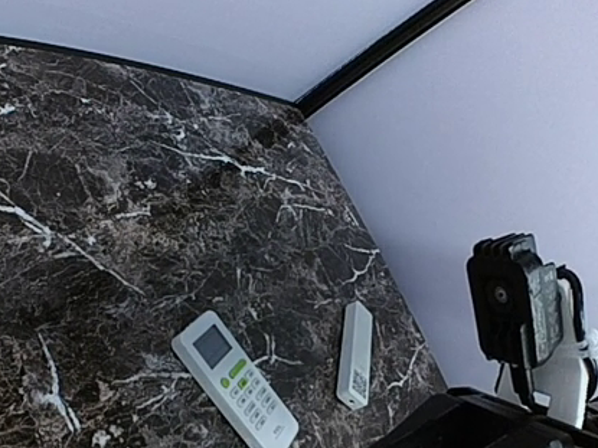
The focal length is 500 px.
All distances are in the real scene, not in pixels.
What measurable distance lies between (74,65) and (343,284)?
0.438 meters

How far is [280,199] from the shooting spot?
656 millimetres

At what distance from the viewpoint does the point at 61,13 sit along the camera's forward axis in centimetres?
45.1

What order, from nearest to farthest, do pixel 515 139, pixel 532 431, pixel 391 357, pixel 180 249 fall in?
1. pixel 532 431
2. pixel 180 249
3. pixel 391 357
4. pixel 515 139

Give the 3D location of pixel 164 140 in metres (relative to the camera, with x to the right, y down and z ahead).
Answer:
(-0.145, -0.093, 0.523)

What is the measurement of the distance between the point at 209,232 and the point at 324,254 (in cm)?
21.5

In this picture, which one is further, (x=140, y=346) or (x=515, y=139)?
(x=515, y=139)

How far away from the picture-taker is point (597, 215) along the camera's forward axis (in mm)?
712

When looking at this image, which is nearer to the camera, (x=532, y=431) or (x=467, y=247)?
(x=532, y=431)

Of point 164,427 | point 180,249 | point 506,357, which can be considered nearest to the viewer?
point 506,357

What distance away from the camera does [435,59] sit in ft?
2.780

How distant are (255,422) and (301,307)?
0.191 metres

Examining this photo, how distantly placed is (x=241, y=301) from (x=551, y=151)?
58.3cm

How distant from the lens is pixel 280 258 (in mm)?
581

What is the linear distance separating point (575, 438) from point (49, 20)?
56.2cm

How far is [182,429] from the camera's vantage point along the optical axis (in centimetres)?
34.6

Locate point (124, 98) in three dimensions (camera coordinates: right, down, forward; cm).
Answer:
(-18.8, -14.0, 50.8)

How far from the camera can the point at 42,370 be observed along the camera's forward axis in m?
0.283

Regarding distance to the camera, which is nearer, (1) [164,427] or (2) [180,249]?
(1) [164,427]

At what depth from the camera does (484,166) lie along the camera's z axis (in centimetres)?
81.1

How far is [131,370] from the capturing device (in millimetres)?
341

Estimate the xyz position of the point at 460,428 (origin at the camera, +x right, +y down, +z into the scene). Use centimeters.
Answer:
(7.6, 9.3, 20.7)

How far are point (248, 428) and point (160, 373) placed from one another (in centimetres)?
8.6
